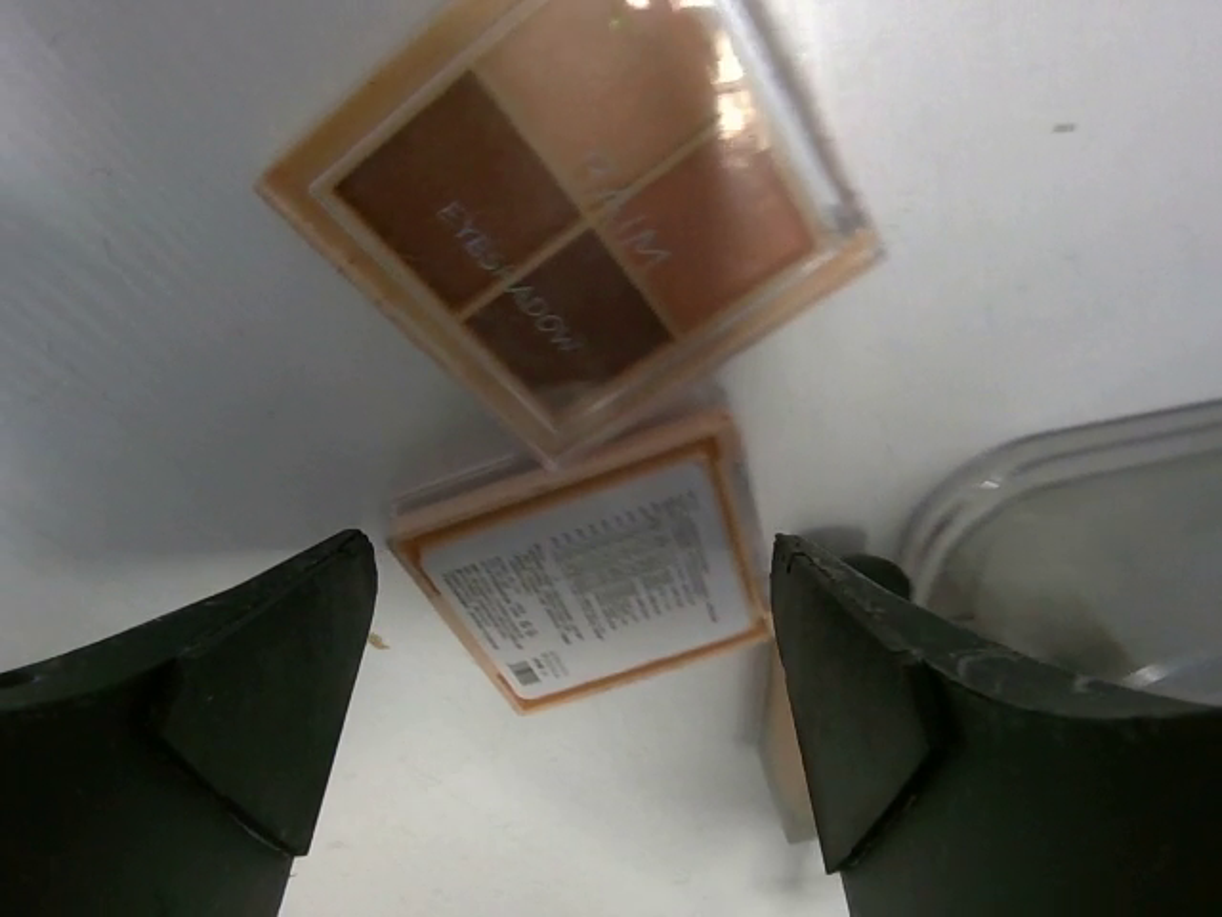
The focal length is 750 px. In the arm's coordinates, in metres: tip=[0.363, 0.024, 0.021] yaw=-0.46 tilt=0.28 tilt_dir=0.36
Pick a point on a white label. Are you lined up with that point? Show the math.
White label: pixel (583, 583)
Spot straight below the gripper: (567, 541)
Gap right in the image ≈ 0.004 m
Gap up in the image ≈ -0.014 m
Image right, in the arm's axes = (cos(yaw), sin(yaw)) = (cos(-0.46), sin(-0.46)) = (0.896, -0.444)
Image up, in the arm's axes = (-sin(yaw), cos(yaw)) = (0.444, 0.896)
Move = gap right × image right + gap up × image up = 0.004 × (0.896, -0.444) + (-0.014) × (0.444, 0.896) = (-0.003, -0.014) m
New position = tip + move = (0.363, 0.024) + (-0.003, -0.014) = (0.360, 0.010) m
Distance to move = √((-0.003)² + (-0.014)²) = 0.014 m
Lined up (within 0.02 m)? 0.014 < 0.02, so yes
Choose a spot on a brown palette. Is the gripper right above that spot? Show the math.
Brown palette: pixel (573, 201)
Spot straight below the gripper: (567, 541)
Gap right in the image ≈ 0.003 m
Gap up in the image ≈ 0.068 m
Image right, in the arm's axes = (cos(yaw), sin(yaw)) = (cos(-0.46), sin(-0.46)) = (0.896, -0.444)
Image up, in the arm's axes = (-sin(yaw), cos(yaw)) = (0.444, 0.896)
Move = gap right × image right + gap up × image up = 0.003 × (0.896, -0.444) + 0.068 × (0.444, 0.896) = (0.033, 0.060) m
New position = tip + move = (0.363, 0.024) + (0.033, 0.060) = (0.396, 0.084) m
Distance to move = √(0.033² + 0.060²) = 0.068 m
Lined up (within 0.02 m)? 0.068 ≥ 0.02, so no
